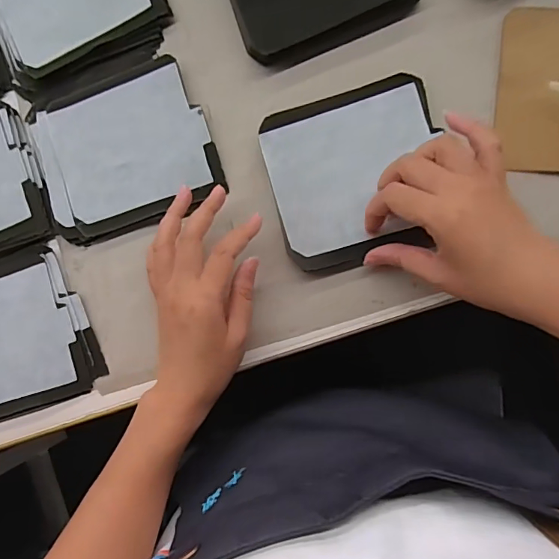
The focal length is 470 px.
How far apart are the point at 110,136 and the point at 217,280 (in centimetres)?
17.4

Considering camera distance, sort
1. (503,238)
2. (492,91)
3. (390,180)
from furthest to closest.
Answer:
(492,91)
(390,180)
(503,238)

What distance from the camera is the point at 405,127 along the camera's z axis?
1.243ft

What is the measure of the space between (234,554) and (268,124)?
31.0cm

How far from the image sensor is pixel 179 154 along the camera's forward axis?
15.47 inches

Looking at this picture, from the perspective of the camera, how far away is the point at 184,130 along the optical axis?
0.392 m

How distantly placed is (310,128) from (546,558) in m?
0.308

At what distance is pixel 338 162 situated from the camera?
0.383 metres

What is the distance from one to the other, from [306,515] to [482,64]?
356 mm

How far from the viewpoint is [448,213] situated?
30.6 cm

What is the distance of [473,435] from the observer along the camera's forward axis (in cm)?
32.1

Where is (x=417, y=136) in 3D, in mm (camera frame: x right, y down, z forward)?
(103, -109, 377)

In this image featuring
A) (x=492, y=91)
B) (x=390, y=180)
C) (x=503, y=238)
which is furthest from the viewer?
(x=492, y=91)

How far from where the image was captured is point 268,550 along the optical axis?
232mm

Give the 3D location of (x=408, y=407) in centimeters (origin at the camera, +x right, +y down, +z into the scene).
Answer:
(9.9, 10.0, 37.4)

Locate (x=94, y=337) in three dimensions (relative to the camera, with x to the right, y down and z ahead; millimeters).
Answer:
(-162, 51, 387)

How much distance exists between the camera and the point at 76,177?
394 millimetres

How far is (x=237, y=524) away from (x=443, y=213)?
0.726 ft

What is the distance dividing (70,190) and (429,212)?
29.2cm

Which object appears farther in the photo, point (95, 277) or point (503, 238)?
point (95, 277)

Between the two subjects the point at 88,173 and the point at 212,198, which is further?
the point at 88,173

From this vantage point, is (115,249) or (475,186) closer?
(475,186)

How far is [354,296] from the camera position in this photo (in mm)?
387
